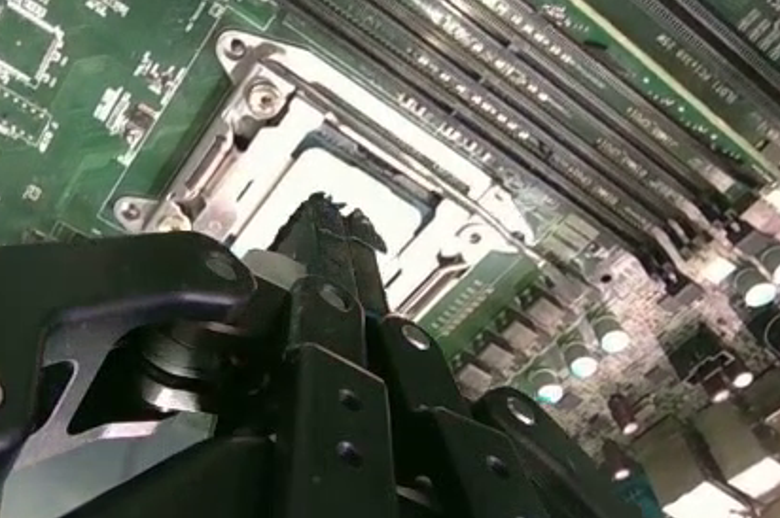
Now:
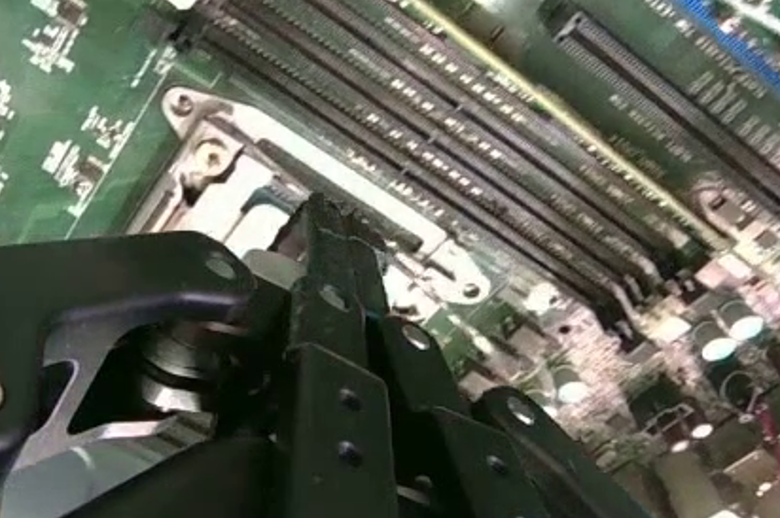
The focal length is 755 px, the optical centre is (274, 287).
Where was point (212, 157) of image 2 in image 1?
[265, 100]
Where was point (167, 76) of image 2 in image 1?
[221, 19]
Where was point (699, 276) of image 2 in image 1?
[745, 217]
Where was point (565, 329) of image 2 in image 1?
[606, 278]
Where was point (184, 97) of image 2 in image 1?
[237, 41]
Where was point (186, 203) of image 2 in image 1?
[237, 148]
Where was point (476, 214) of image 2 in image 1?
[523, 157]
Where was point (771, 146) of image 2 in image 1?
out of view
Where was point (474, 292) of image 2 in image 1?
[520, 238]
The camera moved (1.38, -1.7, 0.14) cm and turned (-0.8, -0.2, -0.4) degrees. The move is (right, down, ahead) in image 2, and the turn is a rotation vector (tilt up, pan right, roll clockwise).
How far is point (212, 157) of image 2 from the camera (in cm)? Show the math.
In image 1: (265, 100)
Lens distortion: small
Corrected for the turn = (265, 100) rotated by (0.8, 0.2, 0.4) degrees = (269, 89)
Parallax in y = 89 - 157 = -68 px
Pixels from centre = 89 - 287 = -198 px
Depth = (focal length * move down - pixels from centre * move ahead) / parallax = (755 * (-1.7) - (-198) * 0.14) / (-68) = (-1283.5 - (-27.72)) / (-68) = -1255.78 / (-68) = 18.5 cm
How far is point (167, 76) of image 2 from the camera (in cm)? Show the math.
In image 1: (221, 19)
Lens distortion: small
Corrected for the turn = (221, 19) rotated by (0.8, 0.2, 0.4) degrees = (225, 7)
Parallax in y = 7 - 76 = -69 px
Pixels from centre = 7 - 287 = -280 px
Depth = (focal length * move down - pixels from centre * move ahead) / parallax = (755 * (-1.7) - (-280) * 0.14) / (-69) = (-1283.5 - (-39.2)) / (-69) = -1244.3 / (-69) = 18.0 cm
